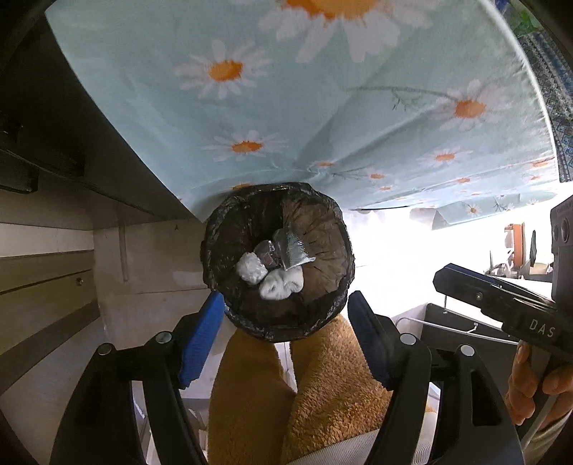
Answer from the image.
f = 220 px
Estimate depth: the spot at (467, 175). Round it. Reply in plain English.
Estimated at 21 cm.

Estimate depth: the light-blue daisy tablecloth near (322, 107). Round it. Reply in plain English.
Estimated at 10 cm.

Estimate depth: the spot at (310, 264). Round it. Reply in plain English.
Estimated at 42 cm.

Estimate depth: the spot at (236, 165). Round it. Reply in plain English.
Estimated at 20 cm.

